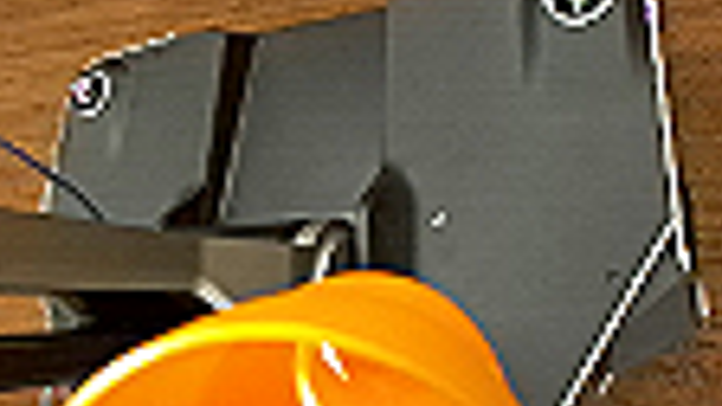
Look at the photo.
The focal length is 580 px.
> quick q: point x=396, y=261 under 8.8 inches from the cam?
no
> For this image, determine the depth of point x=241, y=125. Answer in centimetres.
roughly 63.4 centimetres
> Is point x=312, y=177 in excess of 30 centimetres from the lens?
yes
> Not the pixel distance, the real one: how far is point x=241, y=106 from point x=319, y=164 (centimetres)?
roughly 13.0 centimetres
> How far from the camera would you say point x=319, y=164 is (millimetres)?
roughly 569 millimetres
